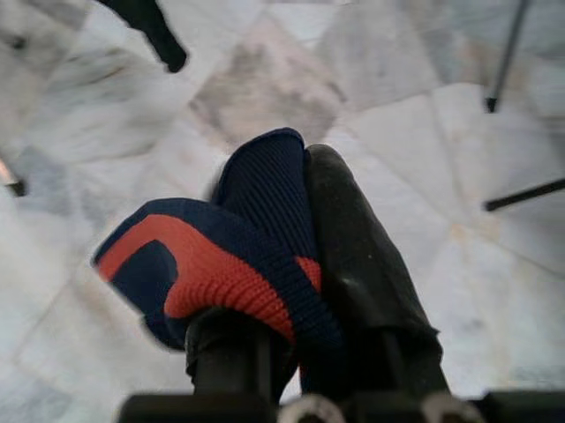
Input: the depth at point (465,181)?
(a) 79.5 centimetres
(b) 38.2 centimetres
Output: (a) 79.5 centimetres
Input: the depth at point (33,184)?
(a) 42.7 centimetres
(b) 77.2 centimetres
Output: (b) 77.2 centimetres
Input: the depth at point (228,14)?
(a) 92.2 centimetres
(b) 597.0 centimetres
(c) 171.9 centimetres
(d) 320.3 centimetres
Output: (a) 92.2 centimetres
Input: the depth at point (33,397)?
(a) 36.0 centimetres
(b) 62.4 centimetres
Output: (b) 62.4 centimetres
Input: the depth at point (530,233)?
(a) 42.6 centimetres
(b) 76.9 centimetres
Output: (b) 76.9 centimetres
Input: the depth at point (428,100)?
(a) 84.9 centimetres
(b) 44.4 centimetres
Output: (a) 84.9 centimetres
